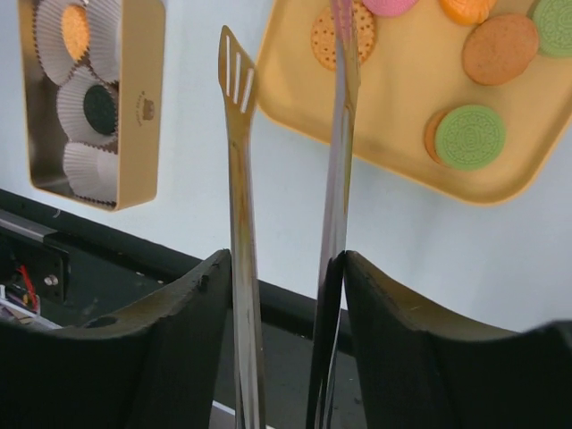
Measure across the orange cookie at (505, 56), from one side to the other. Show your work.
True size ≈ 4.0 cm
Edges: (483, 24), (518, 75)
Apparent size = √((518 − 483)² + (75 − 24)²) = 62 px
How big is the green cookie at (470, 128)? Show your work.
True size ≈ 4.3 cm
Edges: (470, 105), (470, 170)
Apparent size = 170 − 105 = 65 px
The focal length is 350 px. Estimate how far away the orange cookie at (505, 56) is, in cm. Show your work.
Depth = focal length × true size / apparent size = 350 × 4.0 / 62 = 22.6 cm
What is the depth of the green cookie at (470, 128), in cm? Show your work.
Depth = focal length × true size / apparent size = 350 × 4.3 / 65 = 23.2 cm
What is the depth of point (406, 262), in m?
0.286
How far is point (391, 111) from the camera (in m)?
0.261
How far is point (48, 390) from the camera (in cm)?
4.2
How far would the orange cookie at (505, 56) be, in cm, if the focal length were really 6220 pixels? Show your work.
Depth = focal length × true size / apparent size = 6220 × 4.0 / 62 = 401.3 cm
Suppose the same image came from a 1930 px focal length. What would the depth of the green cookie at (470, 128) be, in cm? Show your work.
Depth = focal length × true size / apparent size = 1930 × 4.3 / 65 = 127.7 cm
